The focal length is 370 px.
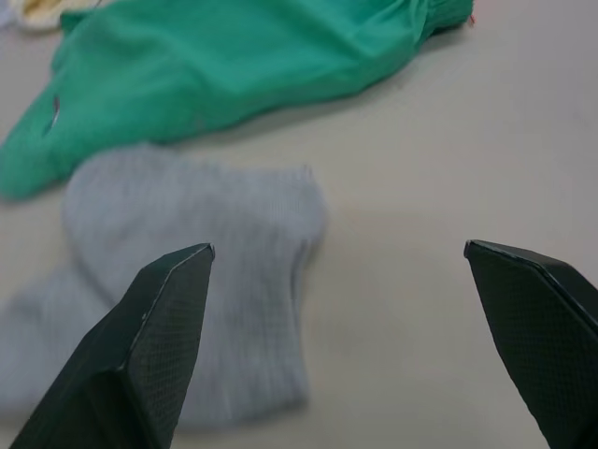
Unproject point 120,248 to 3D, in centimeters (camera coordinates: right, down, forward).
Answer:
(-9.6, 1.4, 20.0)

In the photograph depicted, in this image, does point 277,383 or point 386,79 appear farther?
point 386,79

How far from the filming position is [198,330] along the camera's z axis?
0.286 ft

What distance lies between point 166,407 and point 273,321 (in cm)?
9.0

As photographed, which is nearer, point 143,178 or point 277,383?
point 277,383

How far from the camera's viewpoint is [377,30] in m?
0.24

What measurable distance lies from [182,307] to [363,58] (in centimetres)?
20.0

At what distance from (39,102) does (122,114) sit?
99 millimetres

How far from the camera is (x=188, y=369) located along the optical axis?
0.08 metres

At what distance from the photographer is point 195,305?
0.09 meters

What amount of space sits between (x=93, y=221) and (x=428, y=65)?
24.2 centimetres

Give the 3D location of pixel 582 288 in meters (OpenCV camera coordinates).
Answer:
(0.052, 0.012, 0.066)

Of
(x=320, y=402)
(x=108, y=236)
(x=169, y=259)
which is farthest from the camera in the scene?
(x=108, y=236)

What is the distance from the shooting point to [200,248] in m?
0.10

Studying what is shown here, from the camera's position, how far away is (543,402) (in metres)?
0.07

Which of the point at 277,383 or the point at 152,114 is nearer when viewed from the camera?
the point at 277,383

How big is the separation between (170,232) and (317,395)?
11.7 cm

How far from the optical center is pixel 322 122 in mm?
242

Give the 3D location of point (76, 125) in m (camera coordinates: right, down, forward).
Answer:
(-0.155, -0.069, 0.258)

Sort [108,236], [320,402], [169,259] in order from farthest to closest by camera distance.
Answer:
[108,236] > [320,402] > [169,259]

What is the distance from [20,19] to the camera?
0.47 metres

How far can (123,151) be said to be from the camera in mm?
256

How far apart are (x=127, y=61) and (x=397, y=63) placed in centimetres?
19.6
